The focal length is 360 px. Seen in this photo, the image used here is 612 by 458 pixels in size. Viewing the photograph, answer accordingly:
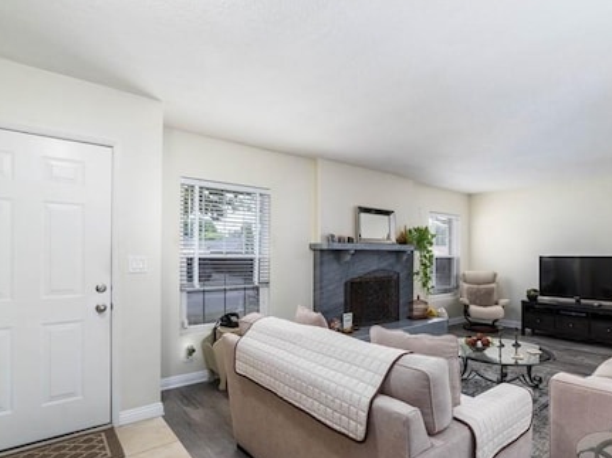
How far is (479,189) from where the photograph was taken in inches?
243

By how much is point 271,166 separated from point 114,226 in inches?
74.1

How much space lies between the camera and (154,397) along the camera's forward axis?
3.00 meters

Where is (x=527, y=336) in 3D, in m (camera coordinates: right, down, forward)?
(3.50, 1.70, 5.14)

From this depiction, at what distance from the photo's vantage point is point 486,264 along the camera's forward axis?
6429 millimetres

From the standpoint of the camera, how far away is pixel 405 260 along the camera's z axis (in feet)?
17.4

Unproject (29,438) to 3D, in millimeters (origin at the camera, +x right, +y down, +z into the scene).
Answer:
(-1794, 1402, 2630)

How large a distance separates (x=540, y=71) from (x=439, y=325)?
3847 mm

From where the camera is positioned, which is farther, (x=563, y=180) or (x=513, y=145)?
(x=563, y=180)

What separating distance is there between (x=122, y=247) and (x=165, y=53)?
1.45 meters

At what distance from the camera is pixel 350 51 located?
2.20 meters

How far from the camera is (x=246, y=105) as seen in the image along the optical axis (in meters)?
3.10

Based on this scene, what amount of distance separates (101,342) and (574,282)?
5.90 m

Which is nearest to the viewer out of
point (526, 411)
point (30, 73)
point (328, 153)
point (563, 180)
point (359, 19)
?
point (526, 411)

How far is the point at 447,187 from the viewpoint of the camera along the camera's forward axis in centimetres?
620

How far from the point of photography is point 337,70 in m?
2.43

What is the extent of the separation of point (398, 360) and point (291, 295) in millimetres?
2978

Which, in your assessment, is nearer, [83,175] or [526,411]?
[526,411]

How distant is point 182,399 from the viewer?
3320mm

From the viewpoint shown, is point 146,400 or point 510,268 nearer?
point 146,400

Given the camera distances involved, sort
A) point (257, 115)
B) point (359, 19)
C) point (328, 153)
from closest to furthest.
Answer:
point (359, 19)
point (257, 115)
point (328, 153)

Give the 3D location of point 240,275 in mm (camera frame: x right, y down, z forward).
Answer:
(-676, 528, 4106)

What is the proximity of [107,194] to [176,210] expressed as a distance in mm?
813
